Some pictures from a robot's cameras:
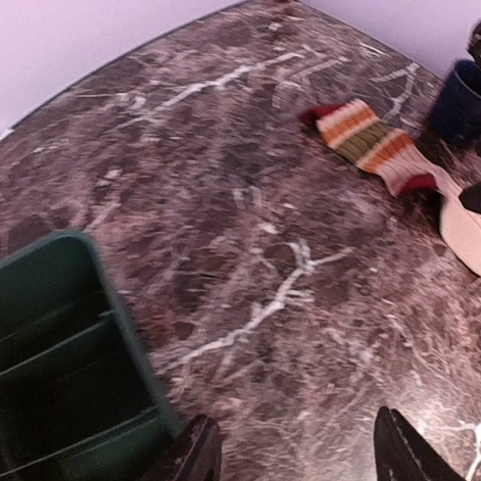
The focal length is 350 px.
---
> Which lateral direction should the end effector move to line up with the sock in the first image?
right
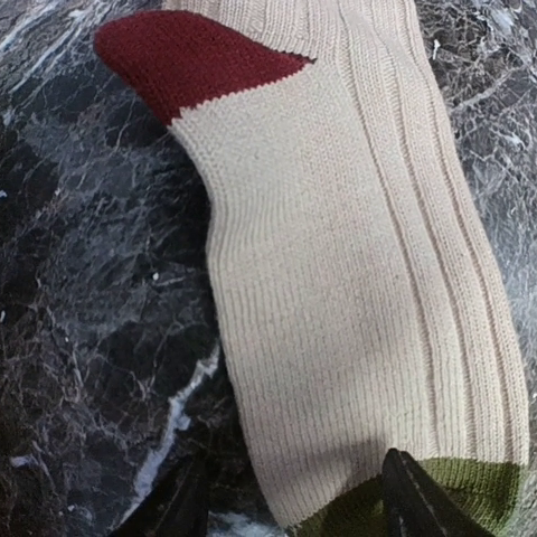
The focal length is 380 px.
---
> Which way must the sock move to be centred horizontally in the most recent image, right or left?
left
